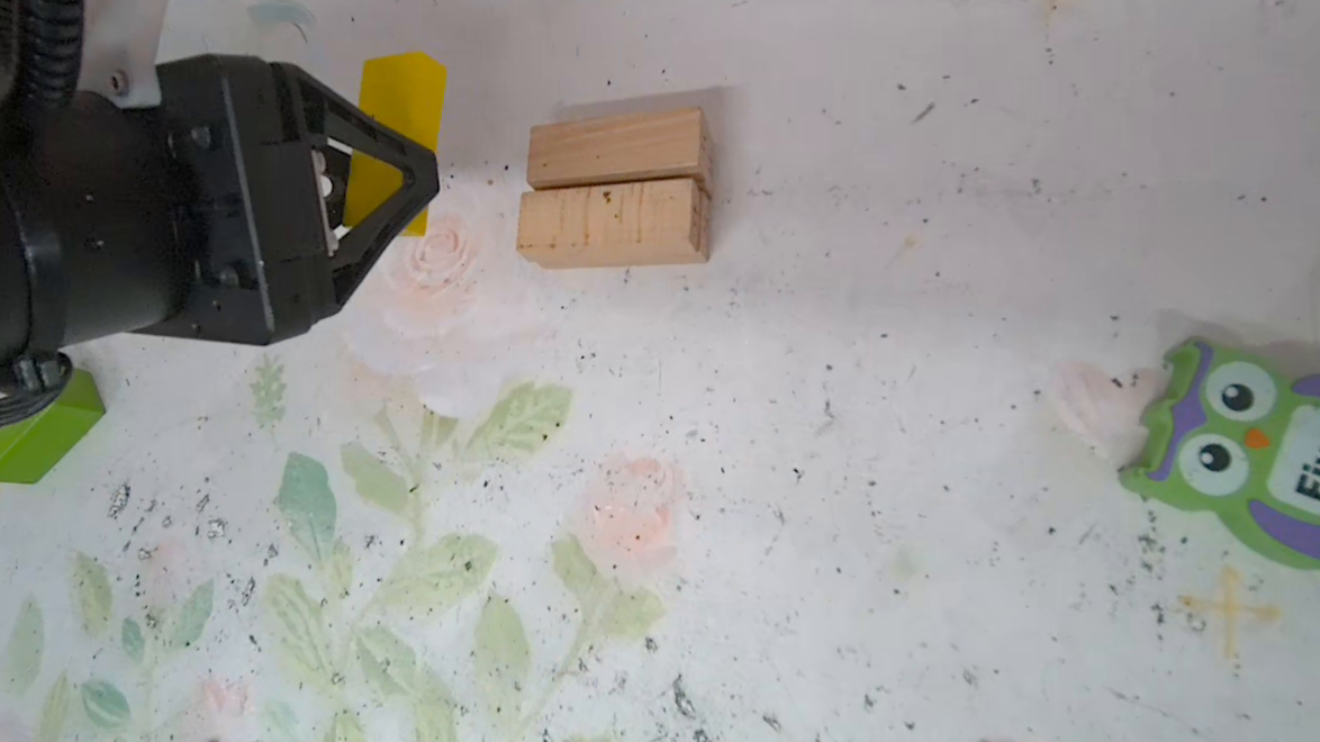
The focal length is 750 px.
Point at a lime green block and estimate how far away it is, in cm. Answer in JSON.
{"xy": [14, 454], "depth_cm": 40.0}
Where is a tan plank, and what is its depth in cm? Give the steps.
Position in the image: (643, 220)
Endpoints: (519, 227), (706, 219)
Size in pixels = sqrt((706 - 519)^2 + (227 - 219)^2) = 187 px
True size: about 7.8 cm
Distance from the camera = focal length * true size / size in pixels = 750 * 7.8 / 187 = 31.3 cm
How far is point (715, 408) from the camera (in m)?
0.304
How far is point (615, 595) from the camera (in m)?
0.303
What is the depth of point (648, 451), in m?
0.310
